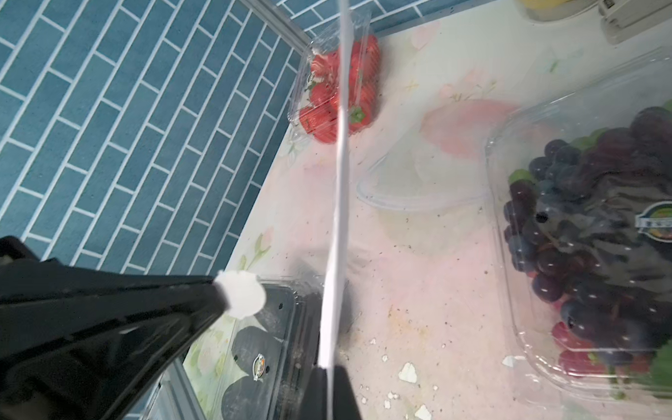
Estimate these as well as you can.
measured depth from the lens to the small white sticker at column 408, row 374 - 13.9 inches
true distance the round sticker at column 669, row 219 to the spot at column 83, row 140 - 29.6 inches
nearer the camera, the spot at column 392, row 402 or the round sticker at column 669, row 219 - the round sticker at column 669, row 219
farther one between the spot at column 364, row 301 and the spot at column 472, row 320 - the spot at column 364, row 301
